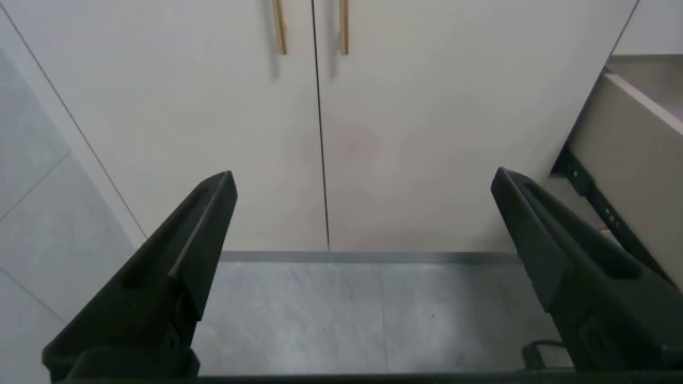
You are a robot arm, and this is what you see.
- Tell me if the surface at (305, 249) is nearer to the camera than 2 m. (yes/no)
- Yes
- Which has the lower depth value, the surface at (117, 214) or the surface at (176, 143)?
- The surface at (176, 143)
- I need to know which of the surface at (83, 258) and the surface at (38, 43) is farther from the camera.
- The surface at (83, 258)
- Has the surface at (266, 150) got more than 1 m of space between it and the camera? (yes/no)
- No
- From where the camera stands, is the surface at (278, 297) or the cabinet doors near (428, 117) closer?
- The cabinet doors near (428, 117)
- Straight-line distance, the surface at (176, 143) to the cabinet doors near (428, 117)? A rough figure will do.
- 0.42 m
